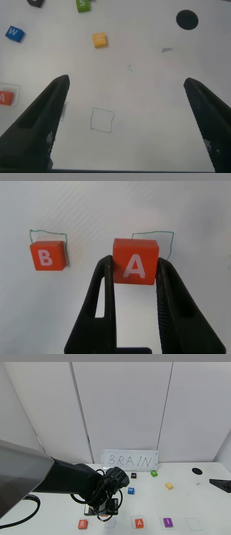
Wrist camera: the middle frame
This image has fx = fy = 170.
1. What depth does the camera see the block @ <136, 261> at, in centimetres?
11.7 centimetres
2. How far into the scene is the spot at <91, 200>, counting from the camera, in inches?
6.6 inches
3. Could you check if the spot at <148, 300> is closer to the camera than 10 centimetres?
no
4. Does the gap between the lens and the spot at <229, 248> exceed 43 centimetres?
no
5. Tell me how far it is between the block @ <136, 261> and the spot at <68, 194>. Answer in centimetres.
10.2 centimetres
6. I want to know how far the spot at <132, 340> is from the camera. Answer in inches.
9.4 inches
